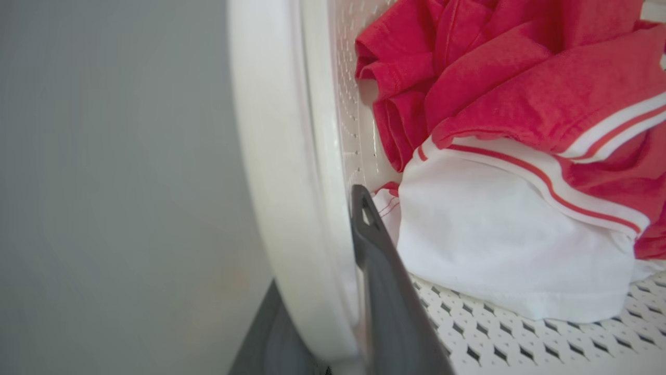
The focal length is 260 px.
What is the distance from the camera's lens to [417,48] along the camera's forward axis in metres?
0.140

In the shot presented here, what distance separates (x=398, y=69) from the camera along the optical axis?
0.137 metres

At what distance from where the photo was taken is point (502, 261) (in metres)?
0.136

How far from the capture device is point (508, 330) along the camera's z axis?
0.413 feet

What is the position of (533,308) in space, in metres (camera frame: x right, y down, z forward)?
(0.107, 0.069, 0.129)

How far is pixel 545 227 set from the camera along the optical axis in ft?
0.414

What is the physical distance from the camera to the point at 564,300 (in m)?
0.126

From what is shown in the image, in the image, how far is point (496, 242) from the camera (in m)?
0.136

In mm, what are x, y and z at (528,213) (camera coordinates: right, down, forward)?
(101, 18, 127)

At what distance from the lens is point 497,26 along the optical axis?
4.73 inches

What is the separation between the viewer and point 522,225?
0.129 meters
